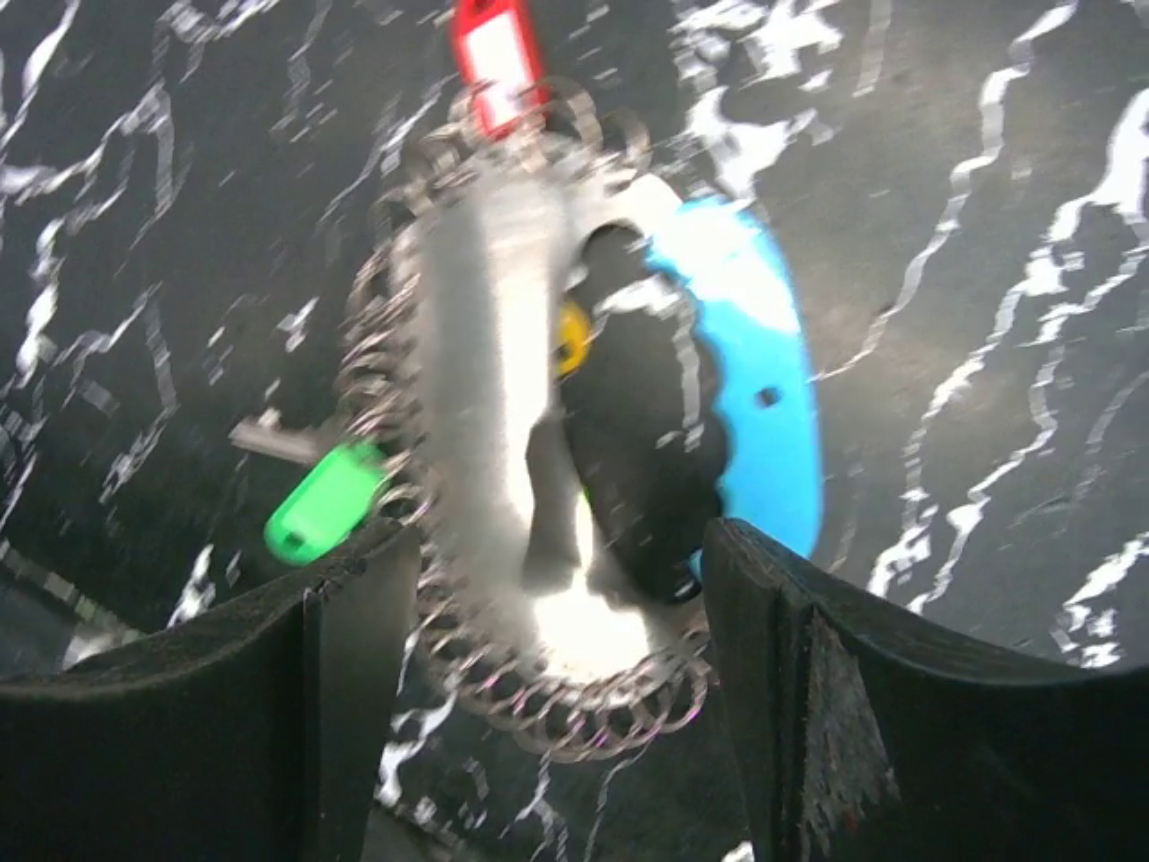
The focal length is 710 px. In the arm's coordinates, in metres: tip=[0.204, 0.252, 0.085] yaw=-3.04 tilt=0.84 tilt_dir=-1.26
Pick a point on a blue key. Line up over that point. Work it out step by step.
Blue key: at (769, 399)
Spot straight below the gripper: (595, 479)
Offset right in the picture ≈ 0.052 m
Offset up in the picture ≈ 0.025 m
Picture right, in the arm's axes = (cos(yaw), sin(yaw)) = (cos(-3.04), sin(-3.04)) = (-0.995, -0.101)
Picture up, in the arm's axes = (-sin(yaw), cos(yaw)) = (0.101, -0.995)
Move = offset right * picture right + offset up * picture up = 0.052 * (-0.995, -0.101) + 0.025 * (0.101, -0.995) = (-0.049, -0.030) m
Target = tip + move = (0.204, 0.252) + (-0.049, -0.030) = (0.155, 0.222) m
Distance to move = sqrt((-0.049)^2 + (-0.030)^2) = 0.057 m
Lined up before moving (within 0.02 m)? 0.057 >= 0.02, so no
